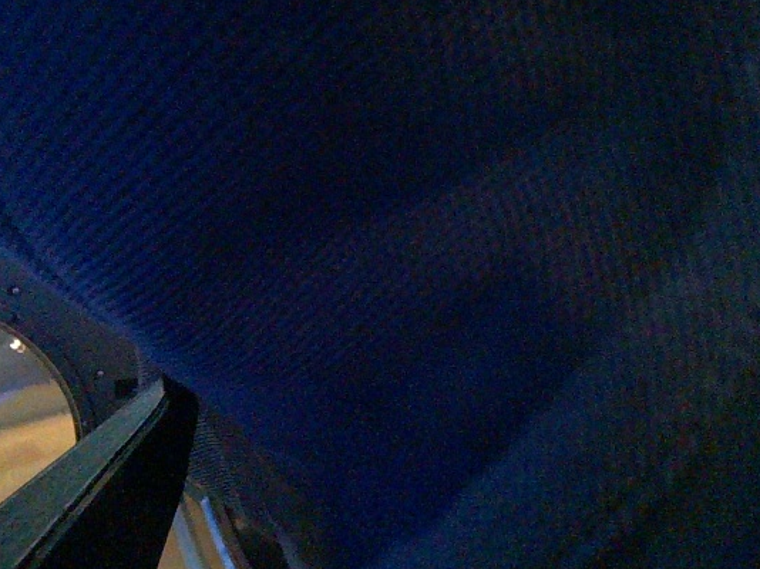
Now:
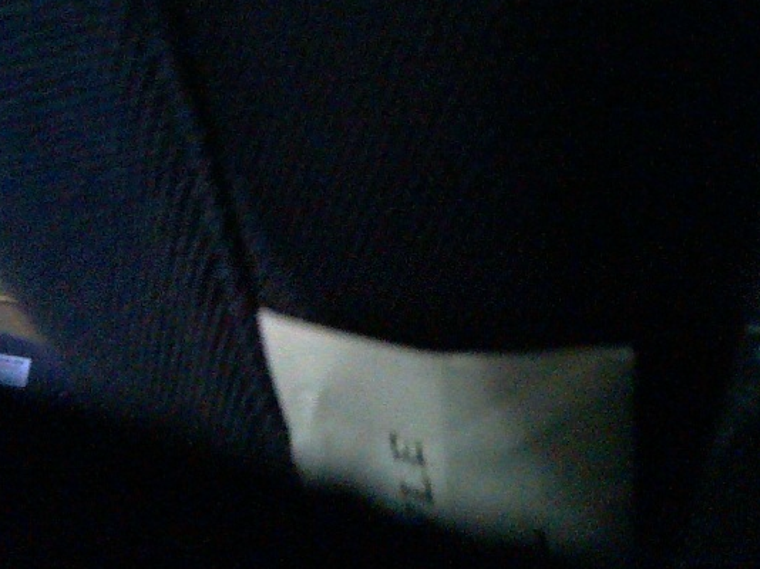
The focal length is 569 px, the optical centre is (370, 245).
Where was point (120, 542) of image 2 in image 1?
on the gripper
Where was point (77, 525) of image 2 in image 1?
on the gripper
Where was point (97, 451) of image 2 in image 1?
on the gripper
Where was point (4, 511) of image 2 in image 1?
on the gripper
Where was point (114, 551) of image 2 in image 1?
on the gripper
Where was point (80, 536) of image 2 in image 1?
on the gripper
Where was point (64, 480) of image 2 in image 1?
on the gripper
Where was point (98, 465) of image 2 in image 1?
on the gripper
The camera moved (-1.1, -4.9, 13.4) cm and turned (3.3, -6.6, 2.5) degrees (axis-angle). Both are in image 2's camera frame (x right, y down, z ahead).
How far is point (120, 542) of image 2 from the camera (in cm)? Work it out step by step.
Match in image 1: it moves with the camera, so can't triangulate
Depth: about 7.3 cm
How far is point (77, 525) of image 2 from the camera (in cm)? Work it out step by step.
Match in image 1: it moves with the camera, so can't triangulate
Depth: about 6.3 cm
